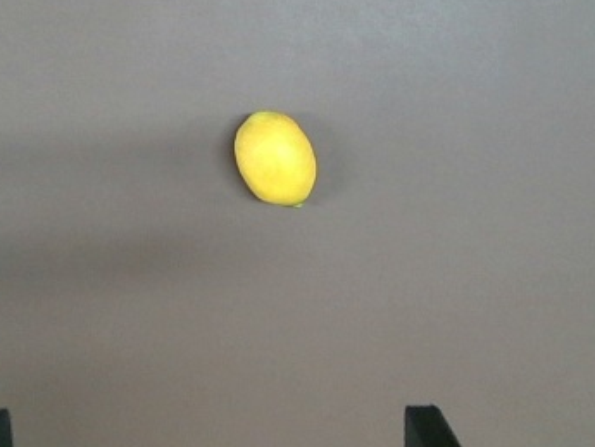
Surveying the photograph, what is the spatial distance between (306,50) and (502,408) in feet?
1.276

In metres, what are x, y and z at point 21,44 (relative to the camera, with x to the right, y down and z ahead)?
(-0.241, -0.156, 0.557)

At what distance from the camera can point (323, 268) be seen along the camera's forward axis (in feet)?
2.046

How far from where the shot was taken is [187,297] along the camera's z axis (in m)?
0.621

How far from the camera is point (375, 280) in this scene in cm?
62.9

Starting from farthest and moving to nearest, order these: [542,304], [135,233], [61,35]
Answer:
[542,304] > [135,233] > [61,35]

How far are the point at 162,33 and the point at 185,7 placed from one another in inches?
1.16

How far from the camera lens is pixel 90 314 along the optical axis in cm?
61.9

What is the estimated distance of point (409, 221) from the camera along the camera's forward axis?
61.8 cm

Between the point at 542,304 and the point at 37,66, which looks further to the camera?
the point at 542,304

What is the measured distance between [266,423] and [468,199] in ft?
0.938

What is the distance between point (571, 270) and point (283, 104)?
0.309 metres

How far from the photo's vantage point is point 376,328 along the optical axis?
2.102 ft

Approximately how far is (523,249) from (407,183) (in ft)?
0.411

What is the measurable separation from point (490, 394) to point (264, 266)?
0.825ft

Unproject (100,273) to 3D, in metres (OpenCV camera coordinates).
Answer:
(-0.182, 0.046, 0.610)

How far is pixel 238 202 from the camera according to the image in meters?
0.604

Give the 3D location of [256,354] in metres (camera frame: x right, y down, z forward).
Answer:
(-0.040, 0.123, 0.639)

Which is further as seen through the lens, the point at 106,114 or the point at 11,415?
the point at 11,415

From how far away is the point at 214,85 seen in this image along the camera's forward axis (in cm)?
57.7

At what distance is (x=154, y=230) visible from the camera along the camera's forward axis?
0.604 metres

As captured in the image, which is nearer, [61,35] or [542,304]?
[61,35]

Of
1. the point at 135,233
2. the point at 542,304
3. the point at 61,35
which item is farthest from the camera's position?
the point at 542,304
